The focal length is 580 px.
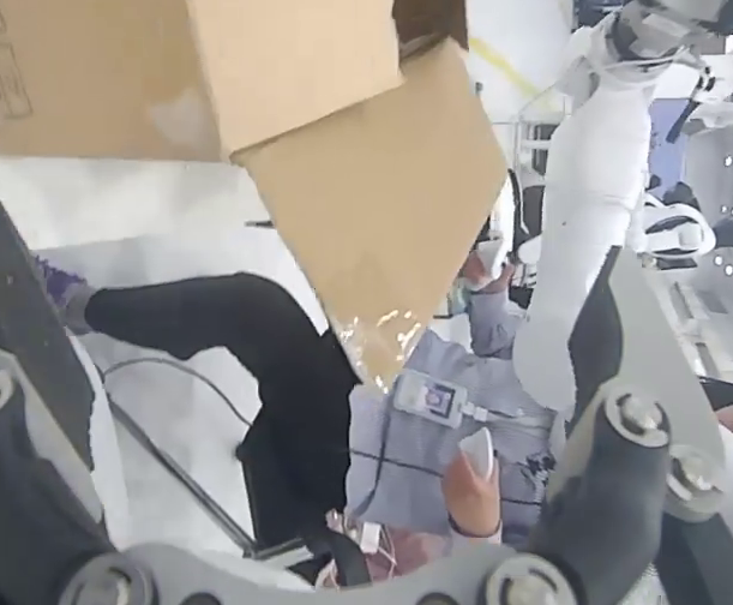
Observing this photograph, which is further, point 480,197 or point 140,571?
point 480,197

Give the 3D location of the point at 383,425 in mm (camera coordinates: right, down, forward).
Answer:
(25, 188, 926)

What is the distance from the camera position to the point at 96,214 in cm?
34.9

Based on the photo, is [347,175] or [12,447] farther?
[347,175]

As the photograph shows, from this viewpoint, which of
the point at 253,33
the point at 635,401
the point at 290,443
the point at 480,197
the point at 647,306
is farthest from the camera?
the point at 290,443

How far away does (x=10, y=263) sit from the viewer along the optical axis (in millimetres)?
96

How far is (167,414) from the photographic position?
1.278m

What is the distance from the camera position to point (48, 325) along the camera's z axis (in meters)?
0.095

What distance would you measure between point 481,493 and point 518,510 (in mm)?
97

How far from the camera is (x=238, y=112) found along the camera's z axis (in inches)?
8.11

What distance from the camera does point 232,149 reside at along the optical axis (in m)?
0.208

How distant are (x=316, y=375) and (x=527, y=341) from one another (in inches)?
14.91

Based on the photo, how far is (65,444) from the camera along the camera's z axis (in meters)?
0.081

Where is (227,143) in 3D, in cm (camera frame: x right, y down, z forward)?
(-5.2, -5.9, 20.6)

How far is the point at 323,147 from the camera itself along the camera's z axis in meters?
0.253

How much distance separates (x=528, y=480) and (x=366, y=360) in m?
0.754

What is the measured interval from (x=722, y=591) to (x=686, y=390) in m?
0.029

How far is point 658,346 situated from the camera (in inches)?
3.99

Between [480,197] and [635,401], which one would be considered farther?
[480,197]

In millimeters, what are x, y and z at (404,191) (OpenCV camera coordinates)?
(20, -58, 297)

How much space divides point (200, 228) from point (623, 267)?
14.87 inches

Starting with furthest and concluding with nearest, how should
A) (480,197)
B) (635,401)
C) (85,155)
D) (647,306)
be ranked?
(480,197) > (85,155) > (647,306) > (635,401)

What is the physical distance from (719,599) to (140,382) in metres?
1.240
